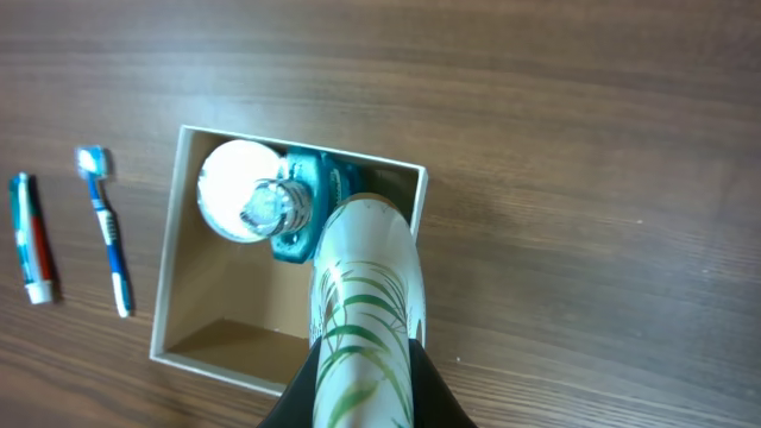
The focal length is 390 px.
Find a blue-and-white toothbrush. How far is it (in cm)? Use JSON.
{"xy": [90, 155], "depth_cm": 40.6}
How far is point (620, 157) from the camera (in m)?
0.339
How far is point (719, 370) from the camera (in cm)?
33.3
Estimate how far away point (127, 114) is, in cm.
40.8
